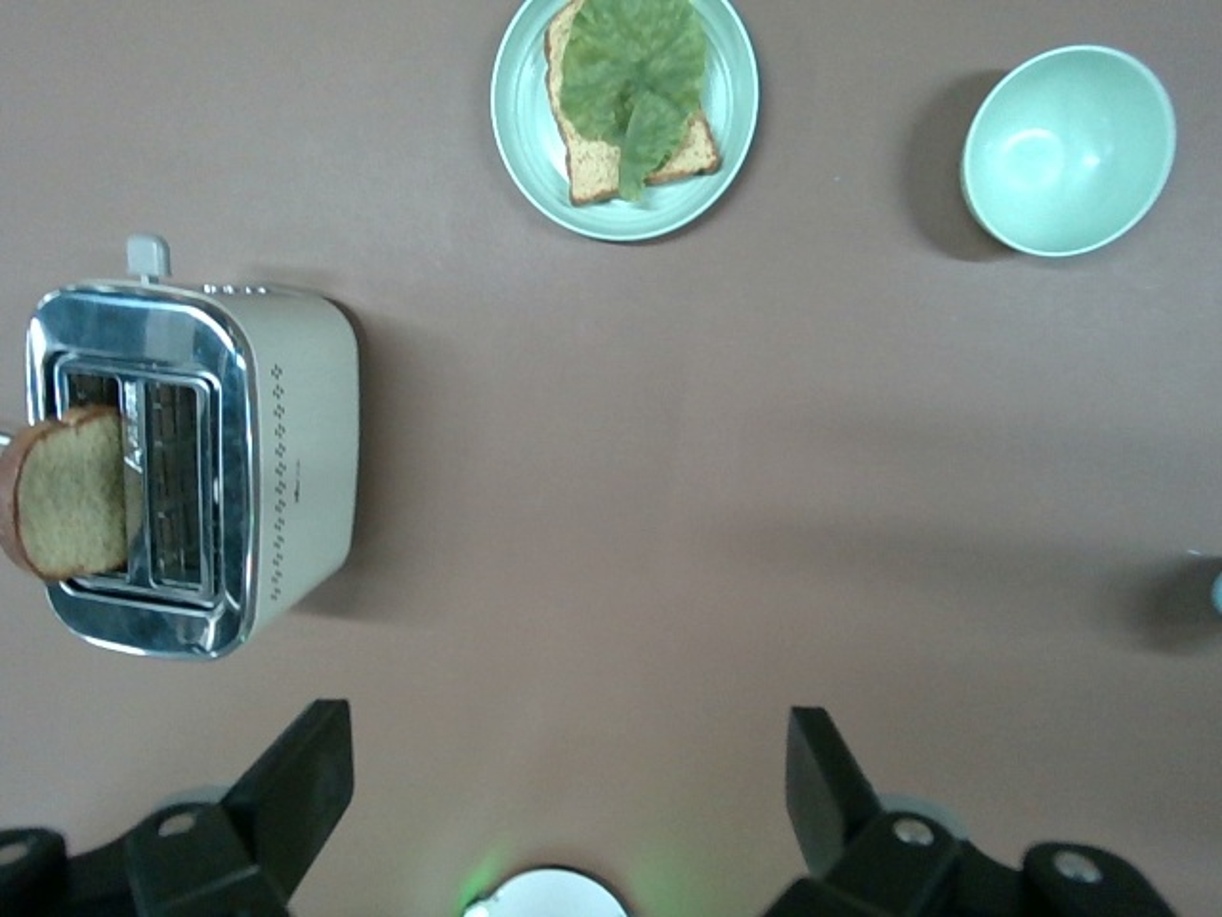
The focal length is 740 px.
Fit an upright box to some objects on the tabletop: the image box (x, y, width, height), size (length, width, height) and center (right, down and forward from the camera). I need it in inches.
1. white silver toaster: [27, 235, 332, 424], [10.7, 6.1, 7.0], [-11.4, -0.6, 22.2] in
2. mint green bowl: [962, 46, 214, 210], [5.2, 4.8, 2.0], [12.7, -8.5, 20.8] in

